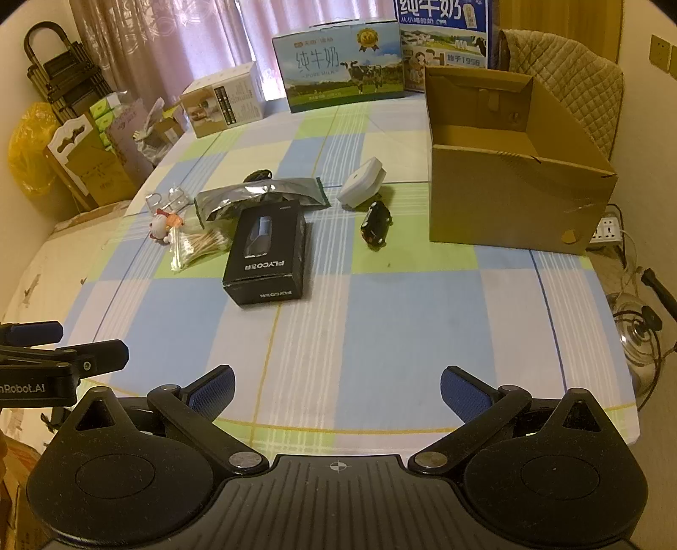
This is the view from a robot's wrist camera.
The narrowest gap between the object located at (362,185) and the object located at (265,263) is 5.8 centimeters.
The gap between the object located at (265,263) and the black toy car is 6.4 centimeters.
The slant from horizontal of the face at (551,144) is 88 deg.
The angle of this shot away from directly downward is 39 deg.
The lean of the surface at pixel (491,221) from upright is 0 deg.
